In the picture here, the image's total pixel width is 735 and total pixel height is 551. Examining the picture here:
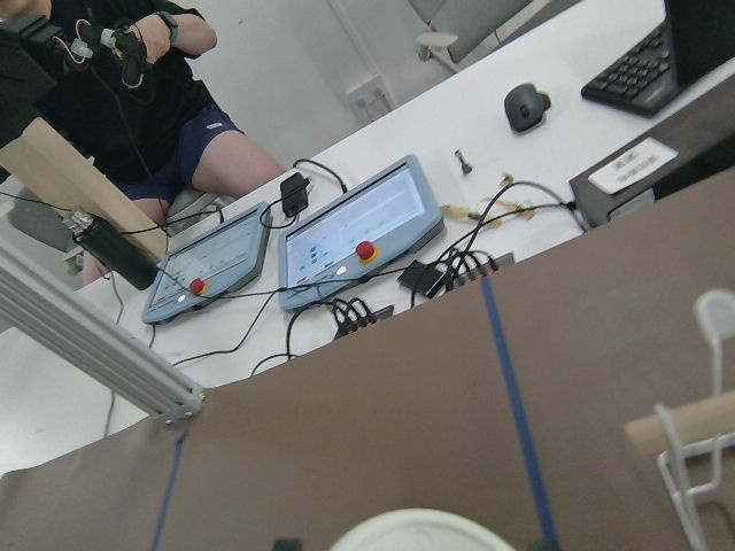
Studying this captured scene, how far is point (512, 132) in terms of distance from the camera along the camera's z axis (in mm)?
880

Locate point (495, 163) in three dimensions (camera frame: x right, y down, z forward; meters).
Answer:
(0.203, -0.177, 0.850)

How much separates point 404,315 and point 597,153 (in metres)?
0.389

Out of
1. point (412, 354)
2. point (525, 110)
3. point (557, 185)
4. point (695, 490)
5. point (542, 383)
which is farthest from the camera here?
point (525, 110)

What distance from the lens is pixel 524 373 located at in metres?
0.460

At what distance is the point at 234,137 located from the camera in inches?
57.63

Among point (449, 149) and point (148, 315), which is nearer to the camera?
point (449, 149)

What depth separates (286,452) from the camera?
0.543 meters

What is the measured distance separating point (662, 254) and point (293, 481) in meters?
0.398

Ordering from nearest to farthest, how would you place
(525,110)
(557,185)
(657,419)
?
(657,419)
(557,185)
(525,110)

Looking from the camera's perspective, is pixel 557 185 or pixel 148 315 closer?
pixel 557 185

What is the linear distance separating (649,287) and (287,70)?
2.142m

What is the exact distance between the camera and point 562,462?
1.297 ft

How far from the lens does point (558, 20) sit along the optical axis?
1.034m

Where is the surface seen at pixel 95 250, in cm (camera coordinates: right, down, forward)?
(-60.2, -5.1, 117.0)

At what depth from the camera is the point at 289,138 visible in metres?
2.511

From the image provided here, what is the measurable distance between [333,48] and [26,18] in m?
1.430

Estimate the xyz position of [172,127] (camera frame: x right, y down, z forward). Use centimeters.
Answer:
(-54.8, -40.8, 148.5)

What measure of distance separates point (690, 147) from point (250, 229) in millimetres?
783

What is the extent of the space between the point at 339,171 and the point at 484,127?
1.051 ft

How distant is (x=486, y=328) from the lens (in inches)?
20.19

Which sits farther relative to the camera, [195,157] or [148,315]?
[195,157]

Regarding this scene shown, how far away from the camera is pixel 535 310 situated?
1.628 feet
